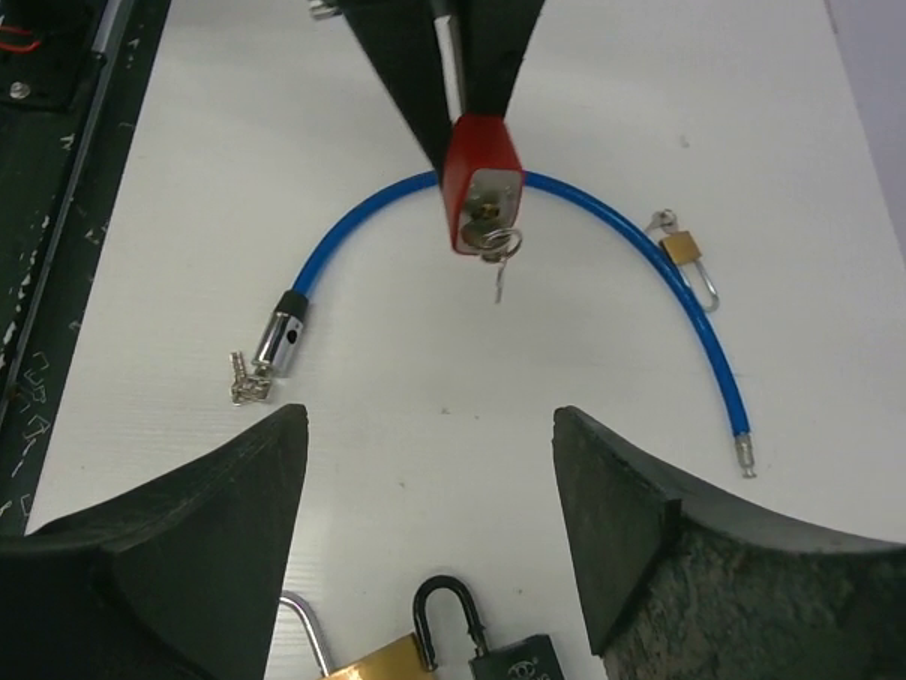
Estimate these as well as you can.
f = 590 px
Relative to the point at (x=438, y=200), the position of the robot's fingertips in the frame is lower.
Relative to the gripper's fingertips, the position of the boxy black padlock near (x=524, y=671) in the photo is lower.
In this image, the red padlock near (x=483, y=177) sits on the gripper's right.
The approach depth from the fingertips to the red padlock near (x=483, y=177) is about 65mm.
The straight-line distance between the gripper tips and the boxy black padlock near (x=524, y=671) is 275mm.
